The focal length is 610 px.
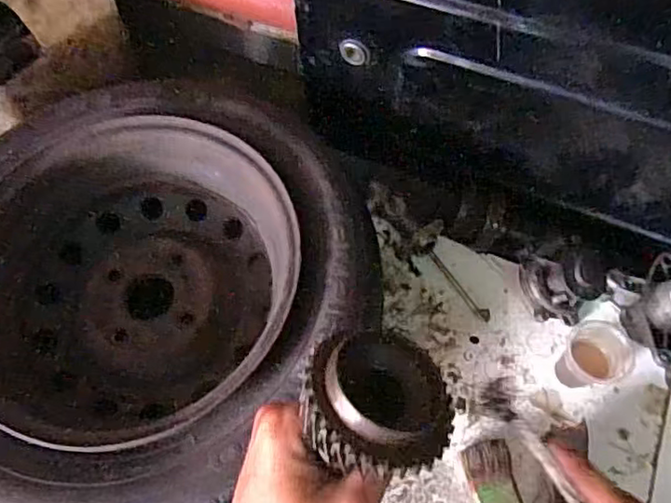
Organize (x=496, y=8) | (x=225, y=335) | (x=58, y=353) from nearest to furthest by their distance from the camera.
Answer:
(x=496, y=8) → (x=58, y=353) → (x=225, y=335)

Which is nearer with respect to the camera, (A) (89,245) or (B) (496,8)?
(B) (496,8)

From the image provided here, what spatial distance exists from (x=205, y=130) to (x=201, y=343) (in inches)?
9.99

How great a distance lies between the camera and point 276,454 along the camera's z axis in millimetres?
296

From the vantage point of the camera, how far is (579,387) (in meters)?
0.76

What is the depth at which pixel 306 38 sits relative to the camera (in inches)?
27.19

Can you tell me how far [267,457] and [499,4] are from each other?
468 millimetres

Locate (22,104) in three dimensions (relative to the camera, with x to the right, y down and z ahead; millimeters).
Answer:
(-407, -191, 768)

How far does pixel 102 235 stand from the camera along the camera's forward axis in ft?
2.47

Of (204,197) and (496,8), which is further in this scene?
(204,197)

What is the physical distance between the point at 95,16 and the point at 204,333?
0.45 metres

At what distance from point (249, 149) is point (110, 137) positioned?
189 millimetres

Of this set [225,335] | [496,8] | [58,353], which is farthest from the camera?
[225,335]

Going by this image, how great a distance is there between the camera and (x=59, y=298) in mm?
706

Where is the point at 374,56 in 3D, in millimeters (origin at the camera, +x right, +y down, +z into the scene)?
(44, -229, 708)

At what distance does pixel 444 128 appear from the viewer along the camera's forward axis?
0.77m

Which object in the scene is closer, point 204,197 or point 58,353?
point 58,353

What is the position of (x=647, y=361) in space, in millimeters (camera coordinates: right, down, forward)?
(370, 130, 753)

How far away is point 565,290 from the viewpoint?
0.75 metres

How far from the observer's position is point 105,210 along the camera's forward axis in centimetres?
75.7

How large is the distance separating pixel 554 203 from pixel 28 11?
0.69 meters

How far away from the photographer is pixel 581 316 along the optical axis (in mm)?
802

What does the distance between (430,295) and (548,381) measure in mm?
173
